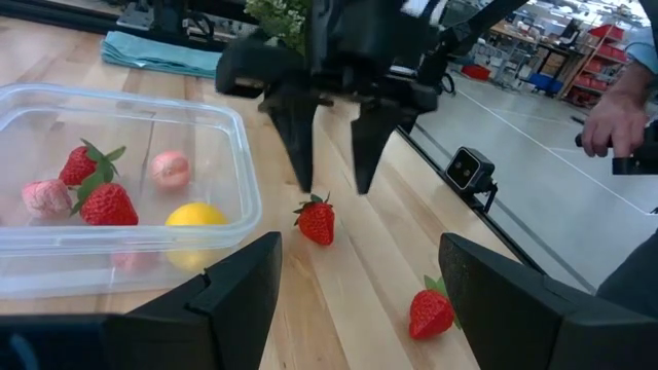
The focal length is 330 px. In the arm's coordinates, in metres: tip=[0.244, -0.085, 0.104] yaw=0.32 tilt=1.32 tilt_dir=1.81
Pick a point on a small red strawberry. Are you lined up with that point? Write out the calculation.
Small red strawberry: pixel (316, 220)
Where the gripper would land if it went straight down: below the picture
Error right in the picture ≈ 0.007 m
Error up in the picture ≈ 0.142 m
Picture right, in the arm's axes = (cos(yaw), sin(yaw)) = (cos(0.32), sin(0.32)) = (0.949, 0.315)
Picture up, in the arm's axes = (-sin(yaw), cos(yaw)) = (-0.315, 0.949)
Move = error right × picture right + error up × picture up = 0.007 × (0.949, 0.315) + 0.142 × (-0.315, 0.949) = (-0.038, 0.137) m
Target = tip + move = (0.244, -0.085) + (-0.038, 0.137) = (0.206, 0.052) m
Length of the move = √((-0.038)² + 0.137²) = 0.142 m
Lined up (within 0.02 m)? 0.142 ≥ 0.02, so no
